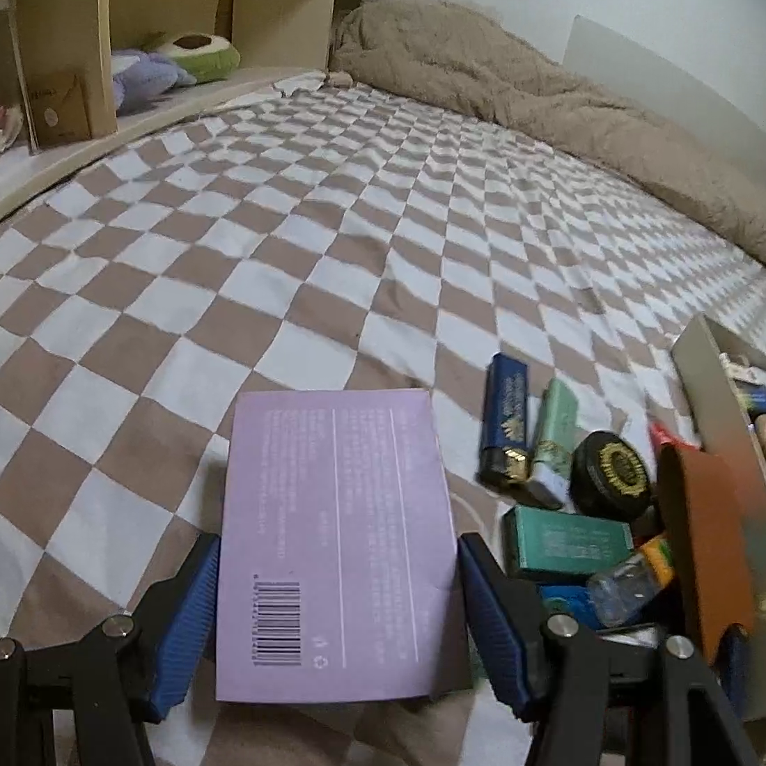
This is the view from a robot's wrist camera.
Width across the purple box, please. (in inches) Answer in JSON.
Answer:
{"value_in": 2.5}
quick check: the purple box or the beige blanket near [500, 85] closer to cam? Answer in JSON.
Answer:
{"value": "purple box"}
